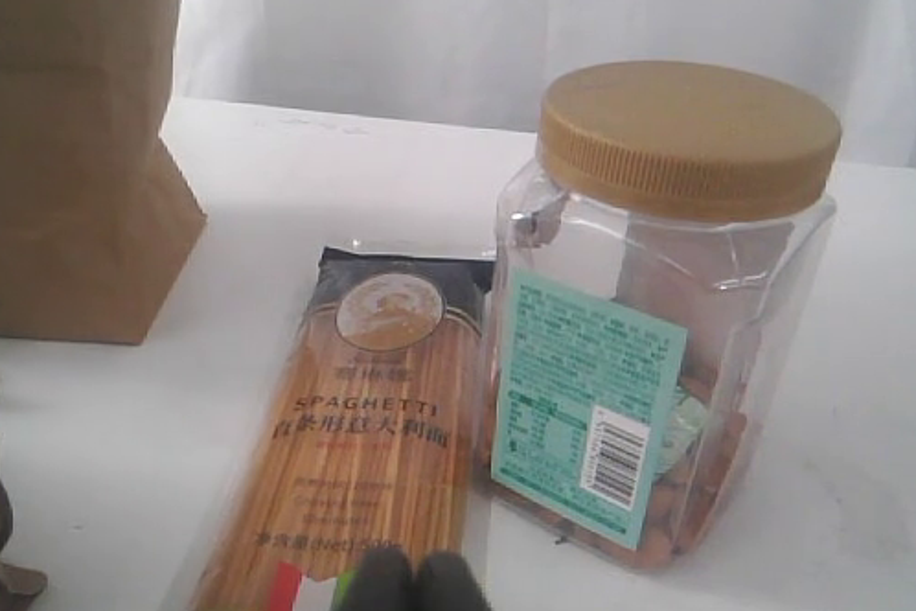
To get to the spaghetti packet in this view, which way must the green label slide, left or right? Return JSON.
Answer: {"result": "left"}
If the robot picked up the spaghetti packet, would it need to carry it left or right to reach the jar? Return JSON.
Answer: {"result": "right"}
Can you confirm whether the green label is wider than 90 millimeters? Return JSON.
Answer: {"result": false}
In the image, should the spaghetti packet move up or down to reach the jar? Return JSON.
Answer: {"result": "up"}
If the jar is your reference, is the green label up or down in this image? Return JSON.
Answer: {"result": "down"}
